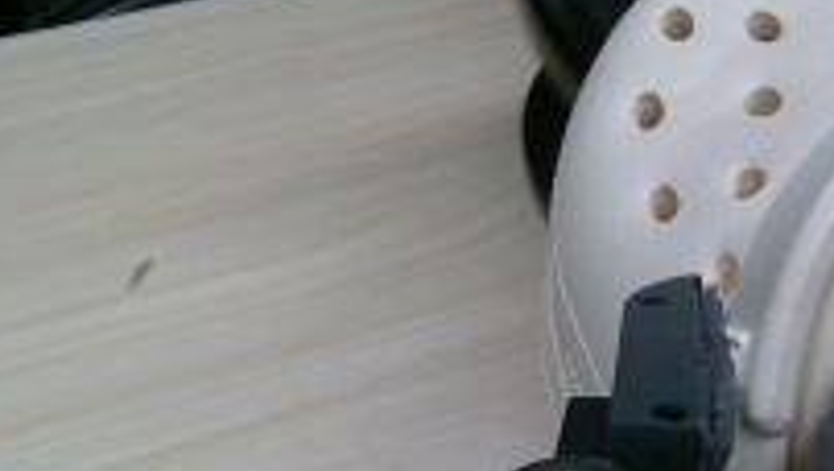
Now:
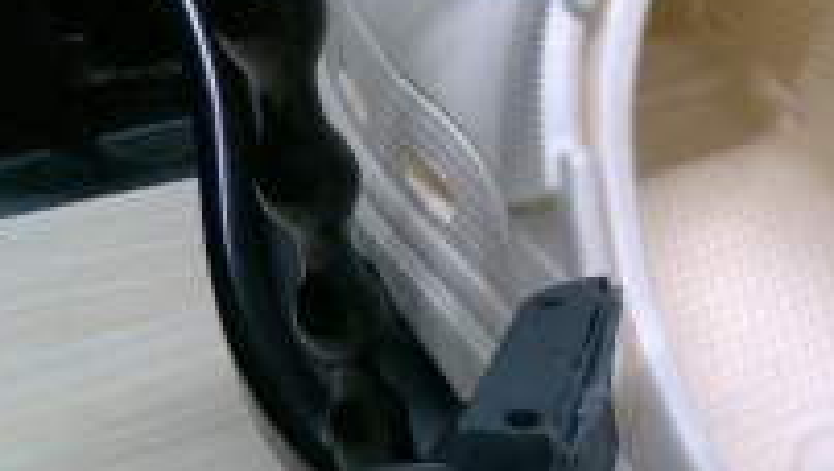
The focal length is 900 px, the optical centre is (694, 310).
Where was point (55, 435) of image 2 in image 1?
[323, 155]
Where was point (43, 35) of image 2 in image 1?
out of view
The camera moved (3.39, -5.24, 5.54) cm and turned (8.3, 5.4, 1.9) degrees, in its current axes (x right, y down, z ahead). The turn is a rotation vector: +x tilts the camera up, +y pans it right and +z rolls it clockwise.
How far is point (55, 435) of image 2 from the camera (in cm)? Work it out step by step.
In image 1: (323, 155)
Lens distortion: small
With the camera's turn undone = (323, 155) rotated by (-8.3, -5.4, -1.9) degrees = (222, 297)
Shift in x = 222 - 55 = 167 px
Pixels from centre = 222 - 694 = -472 px
Depth = (focal length * move right - pixels from centre * move ahead) / shift = (900 * 3.39 - (-472) * 5.54) / 167 = (3051 - (-2614.88)) / 167 = 5665.88 / 167 = 33.9 cm
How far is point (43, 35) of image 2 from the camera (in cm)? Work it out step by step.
In image 1: out of view, so can't triangulate
Depth by eye: about 145.8 cm
